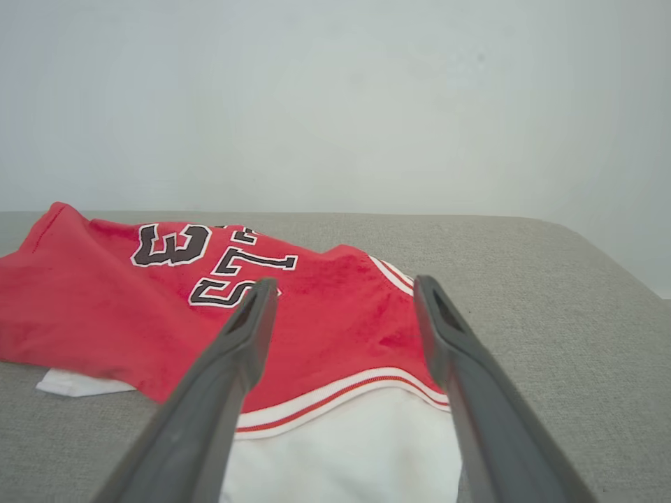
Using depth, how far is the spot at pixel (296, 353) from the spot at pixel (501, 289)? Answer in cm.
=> Approx. 20.9 cm
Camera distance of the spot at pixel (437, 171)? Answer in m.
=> Approx. 0.630 m
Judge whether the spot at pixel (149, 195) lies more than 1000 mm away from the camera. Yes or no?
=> No
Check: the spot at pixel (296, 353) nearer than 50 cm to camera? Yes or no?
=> Yes
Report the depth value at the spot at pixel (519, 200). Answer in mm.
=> Approx. 657 mm
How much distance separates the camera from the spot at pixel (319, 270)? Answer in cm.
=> Approx. 28.0 cm
